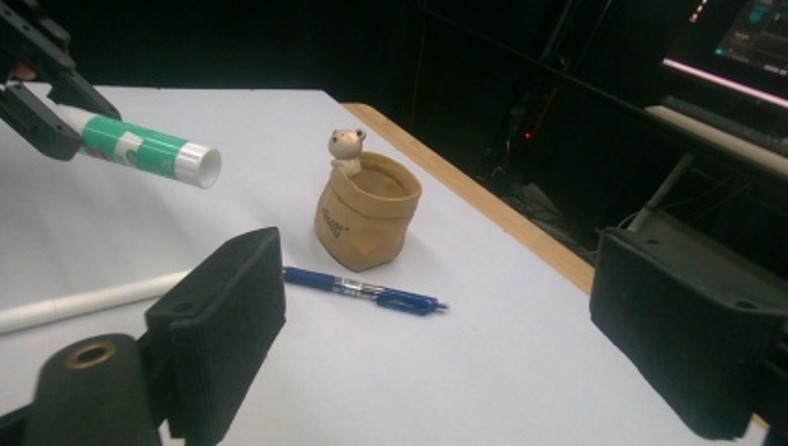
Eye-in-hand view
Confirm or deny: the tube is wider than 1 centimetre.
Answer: yes
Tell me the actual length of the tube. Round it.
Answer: 8 centimetres
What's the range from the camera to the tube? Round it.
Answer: 23 centimetres
